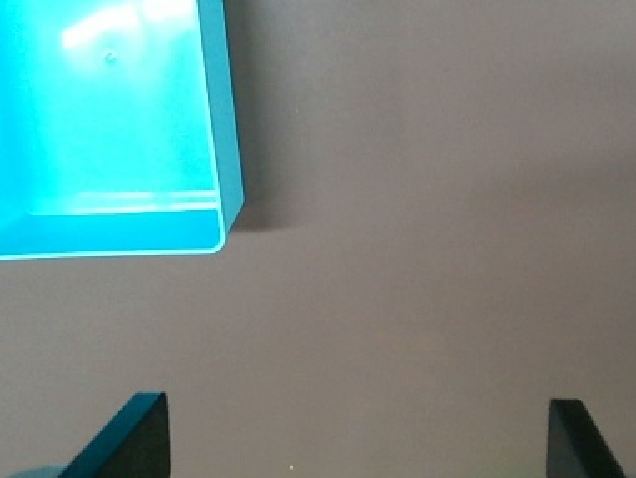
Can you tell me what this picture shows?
It shows part of a bright blue, open-topped container on a plain brownish-grey surface, with two dark gripper fingers at the bottom edge.

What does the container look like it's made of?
It seems to be made of shiny plastic.

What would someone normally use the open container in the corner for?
It is normally used for holding or storing small items.

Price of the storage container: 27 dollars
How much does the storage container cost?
The storage container costs 27 dollars.

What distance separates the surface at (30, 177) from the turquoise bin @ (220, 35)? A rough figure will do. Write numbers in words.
Twenty-five centimetres

